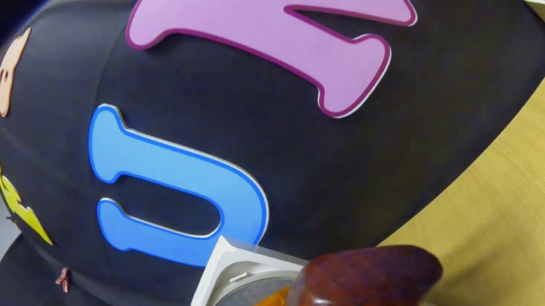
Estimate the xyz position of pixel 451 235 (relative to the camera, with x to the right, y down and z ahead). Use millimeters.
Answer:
(349, 173, 343)

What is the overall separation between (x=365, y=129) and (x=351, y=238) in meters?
0.266

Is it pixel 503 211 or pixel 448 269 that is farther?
pixel 448 269

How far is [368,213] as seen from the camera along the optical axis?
1.217ft

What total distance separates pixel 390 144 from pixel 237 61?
0.725 ft

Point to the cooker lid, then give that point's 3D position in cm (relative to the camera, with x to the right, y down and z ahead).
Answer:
(244, 285), at (-3.7, 16.6, 23.0)

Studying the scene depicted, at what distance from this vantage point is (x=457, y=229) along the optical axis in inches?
13.39

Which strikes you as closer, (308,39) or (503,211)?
(308,39)

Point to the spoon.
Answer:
(359, 298)

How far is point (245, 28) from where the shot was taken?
0.202 m

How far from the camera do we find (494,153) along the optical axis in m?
0.327

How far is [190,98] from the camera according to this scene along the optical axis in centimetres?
24.3

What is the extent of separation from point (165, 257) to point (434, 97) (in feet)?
1.663

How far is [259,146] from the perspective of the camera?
279 mm

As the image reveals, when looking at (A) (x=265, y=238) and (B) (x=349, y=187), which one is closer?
(B) (x=349, y=187)

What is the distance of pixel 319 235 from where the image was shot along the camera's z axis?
0.386 m

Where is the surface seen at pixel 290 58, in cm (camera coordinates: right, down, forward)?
(1.4, -10.7, 22.2)

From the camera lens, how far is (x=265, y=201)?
32.1cm

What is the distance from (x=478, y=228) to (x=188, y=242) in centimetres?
51.7
